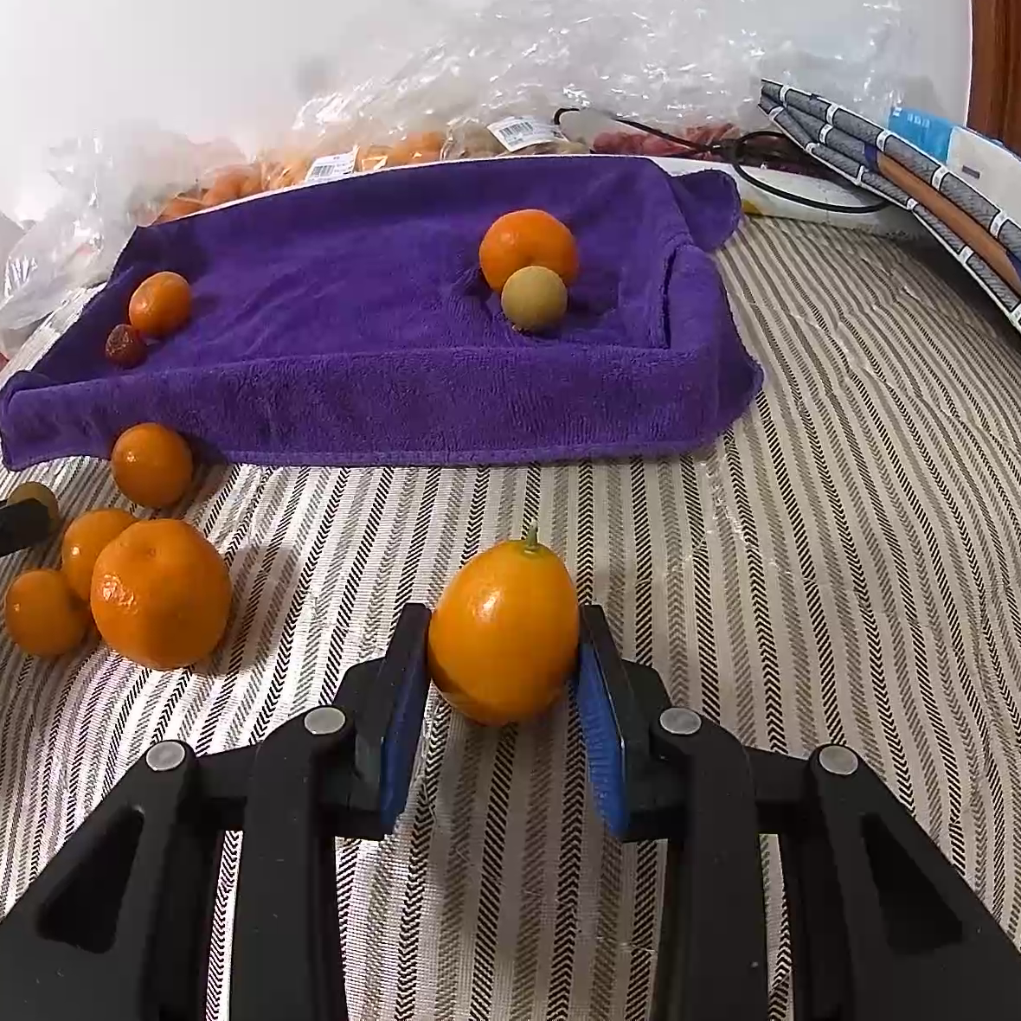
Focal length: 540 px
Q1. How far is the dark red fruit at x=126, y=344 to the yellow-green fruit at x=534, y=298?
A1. ~22 centimetres

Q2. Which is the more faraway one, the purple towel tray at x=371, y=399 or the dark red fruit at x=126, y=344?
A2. The dark red fruit

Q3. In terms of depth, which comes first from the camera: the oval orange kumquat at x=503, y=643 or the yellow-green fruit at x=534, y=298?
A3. The oval orange kumquat

